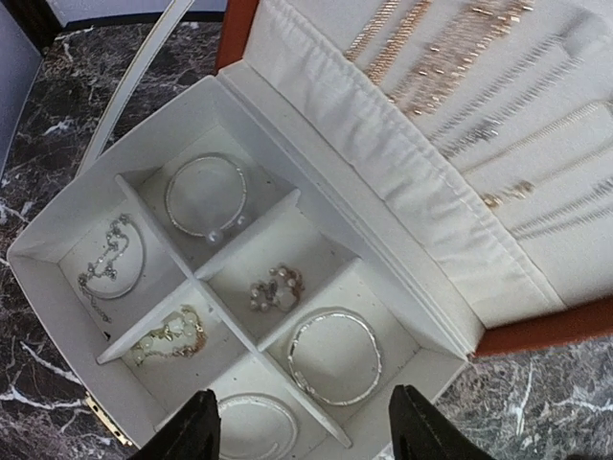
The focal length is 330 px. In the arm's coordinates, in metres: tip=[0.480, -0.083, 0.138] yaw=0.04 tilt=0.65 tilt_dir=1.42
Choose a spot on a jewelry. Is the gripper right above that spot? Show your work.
Jewelry: at (290, 359)
Spot straight below the gripper: (279, 351)
Gap right in the image: about 0.007 m
Gap up in the image: about -0.005 m
Image right, in the arm's axes = (cos(yaw), sin(yaw)) = (cos(0.04), sin(0.04)) = (0.999, 0.040)
Image up, in the arm's axes = (-sin(yaw), cos(yaw)) = (-0.040, 0.999)
Move = gap right * image right + gap up * image up = 0.007 * (0.999, 0.040) + (-0.005) * (-0.040, 0.999) = (0.007, -0.005) m
Target = tip + move = (0.480, -0.083) + (0.007, -0.005) = (0.487, -0.088) m
Length of the move = sqrt(0.007^2 + (-0.005)^2) = 0.009 m
Lined up (within 0.02 m)? 0.009 < 0.02, so yes
